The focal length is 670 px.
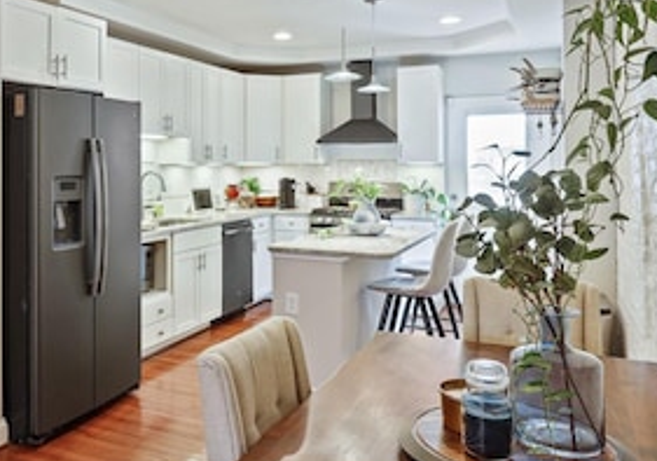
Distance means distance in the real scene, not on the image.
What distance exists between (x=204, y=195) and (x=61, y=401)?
3.03 meters

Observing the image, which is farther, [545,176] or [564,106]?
[564,106]

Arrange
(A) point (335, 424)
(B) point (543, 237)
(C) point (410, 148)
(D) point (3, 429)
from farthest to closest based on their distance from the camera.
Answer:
(C) point (410, 148), (D) point (3, 429), (A) point (335, 424), (B) point (543, 237)

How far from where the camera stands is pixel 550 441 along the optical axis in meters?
1.31

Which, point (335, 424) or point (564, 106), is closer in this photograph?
point (335, 424)

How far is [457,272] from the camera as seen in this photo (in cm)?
447

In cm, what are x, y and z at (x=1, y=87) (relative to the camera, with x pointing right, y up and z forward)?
(-159, 69, 301)

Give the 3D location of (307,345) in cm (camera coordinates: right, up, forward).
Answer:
(-14, -62, 383)

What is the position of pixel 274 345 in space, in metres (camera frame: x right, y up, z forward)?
(-0.15, -0.28, 1.72)

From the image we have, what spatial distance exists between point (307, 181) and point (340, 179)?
36cm

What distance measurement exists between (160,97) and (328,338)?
2.58 meters

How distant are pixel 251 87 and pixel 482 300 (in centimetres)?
463

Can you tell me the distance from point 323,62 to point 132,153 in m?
3.67

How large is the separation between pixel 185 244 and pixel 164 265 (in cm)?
28

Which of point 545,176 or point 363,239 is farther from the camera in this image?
point 363,239

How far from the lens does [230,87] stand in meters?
6.33

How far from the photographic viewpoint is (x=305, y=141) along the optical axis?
6822mm

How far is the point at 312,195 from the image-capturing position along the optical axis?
23.5ft

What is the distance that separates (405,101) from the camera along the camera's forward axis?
21.6 ft

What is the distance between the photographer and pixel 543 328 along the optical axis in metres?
1.30

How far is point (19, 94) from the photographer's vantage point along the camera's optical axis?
9.90ft

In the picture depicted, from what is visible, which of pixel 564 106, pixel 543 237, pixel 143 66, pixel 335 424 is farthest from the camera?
pixel 143 66

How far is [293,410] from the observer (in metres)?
1.67
